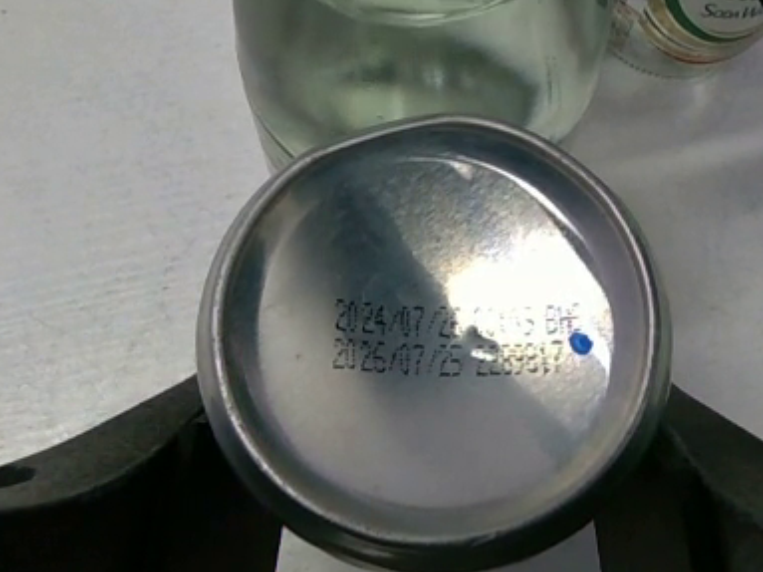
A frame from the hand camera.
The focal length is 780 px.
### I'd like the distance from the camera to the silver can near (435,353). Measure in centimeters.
About 8.8 centimeters.

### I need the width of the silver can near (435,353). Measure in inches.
About 2.1 inches.

